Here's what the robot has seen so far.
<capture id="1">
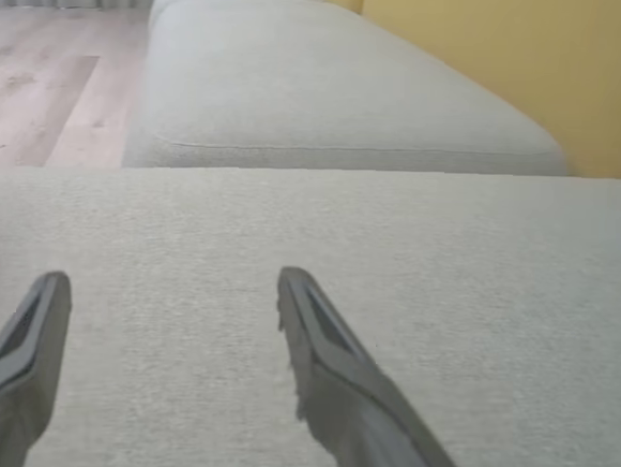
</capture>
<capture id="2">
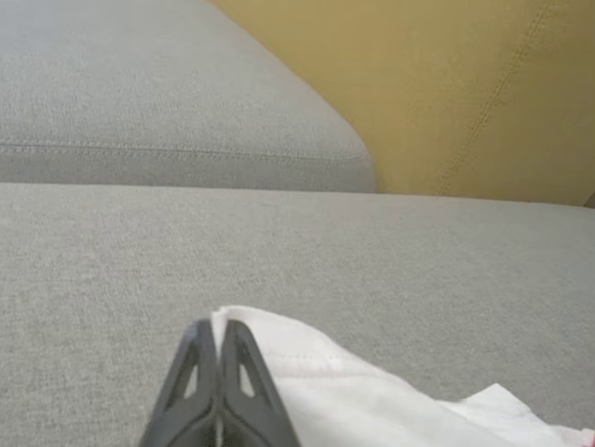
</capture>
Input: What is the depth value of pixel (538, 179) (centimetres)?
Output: about 66.4 cm
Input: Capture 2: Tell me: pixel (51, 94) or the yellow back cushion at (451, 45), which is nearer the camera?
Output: pixel (51, 94)
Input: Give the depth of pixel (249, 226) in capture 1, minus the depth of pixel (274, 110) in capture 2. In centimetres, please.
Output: -21.5 cm
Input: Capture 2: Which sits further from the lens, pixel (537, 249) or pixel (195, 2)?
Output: pixel (195, 2)
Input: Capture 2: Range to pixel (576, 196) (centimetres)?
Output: about 73.1 cm
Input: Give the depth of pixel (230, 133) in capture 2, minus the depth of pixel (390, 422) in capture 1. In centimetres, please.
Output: 44.6 cm
